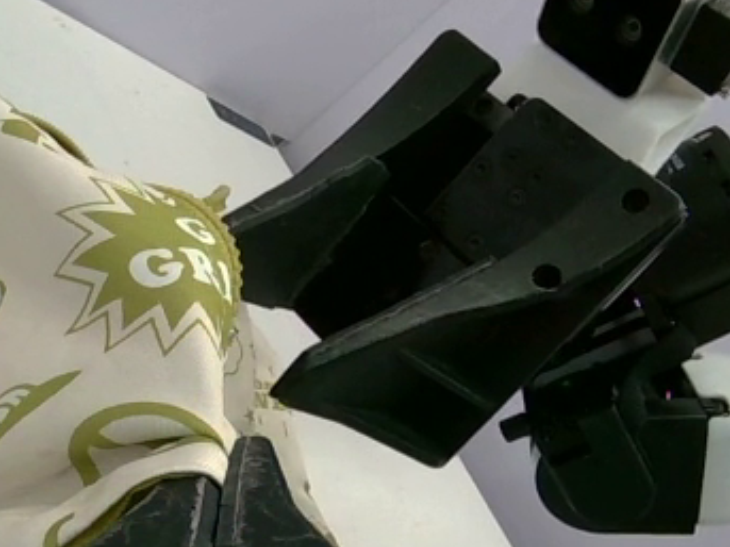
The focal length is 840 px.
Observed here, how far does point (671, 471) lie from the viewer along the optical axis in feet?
1.110

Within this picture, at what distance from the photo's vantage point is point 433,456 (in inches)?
9.41

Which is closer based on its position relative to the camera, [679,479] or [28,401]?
[28,401]

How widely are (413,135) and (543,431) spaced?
0.464 ft

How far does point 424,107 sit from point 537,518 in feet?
2.169

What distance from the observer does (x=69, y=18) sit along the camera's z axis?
712 mm

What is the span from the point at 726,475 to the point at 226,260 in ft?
0.845

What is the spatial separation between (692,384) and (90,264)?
0.882 ft

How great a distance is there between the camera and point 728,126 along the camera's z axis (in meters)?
0.825

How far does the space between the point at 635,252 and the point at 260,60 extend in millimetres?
725

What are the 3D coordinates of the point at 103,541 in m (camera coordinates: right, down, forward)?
(-0.030, 0.030, 0.090)

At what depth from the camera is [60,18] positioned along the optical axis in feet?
2.290

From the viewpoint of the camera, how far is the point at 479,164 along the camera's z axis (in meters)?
0.269

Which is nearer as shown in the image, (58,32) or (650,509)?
(650,509)

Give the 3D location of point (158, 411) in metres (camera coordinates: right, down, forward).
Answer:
(-0.033, 0.022, 0.131)

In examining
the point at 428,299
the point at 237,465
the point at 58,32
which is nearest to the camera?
the point at 237,465

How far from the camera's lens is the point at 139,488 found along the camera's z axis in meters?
0.115

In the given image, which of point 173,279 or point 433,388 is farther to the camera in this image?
point 433,388

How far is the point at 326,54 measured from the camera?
3.106 ft

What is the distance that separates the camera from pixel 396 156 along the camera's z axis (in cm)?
25.5

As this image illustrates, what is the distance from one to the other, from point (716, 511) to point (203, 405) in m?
0.282

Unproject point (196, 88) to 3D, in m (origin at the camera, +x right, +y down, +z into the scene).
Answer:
(-0.174, -0.189, 0.866)

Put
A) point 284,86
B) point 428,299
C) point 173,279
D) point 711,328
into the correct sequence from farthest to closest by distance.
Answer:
point 284,86
point 711,328
point 428,299
point 173,279
